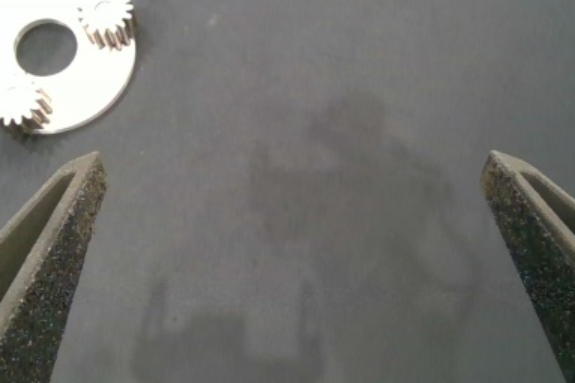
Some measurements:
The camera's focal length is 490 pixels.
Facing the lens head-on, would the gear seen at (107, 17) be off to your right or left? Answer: Right
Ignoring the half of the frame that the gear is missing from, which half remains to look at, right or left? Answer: Left
